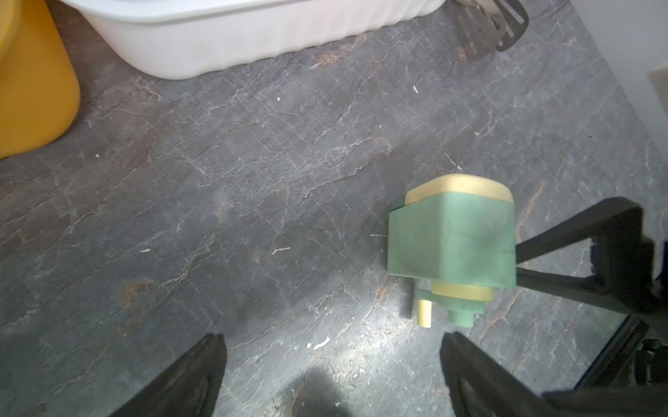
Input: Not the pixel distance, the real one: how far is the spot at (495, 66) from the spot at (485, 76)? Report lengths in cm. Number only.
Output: 2.3
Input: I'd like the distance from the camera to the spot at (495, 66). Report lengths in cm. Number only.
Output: 28.4
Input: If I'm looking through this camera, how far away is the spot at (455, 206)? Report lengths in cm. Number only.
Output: 13.8
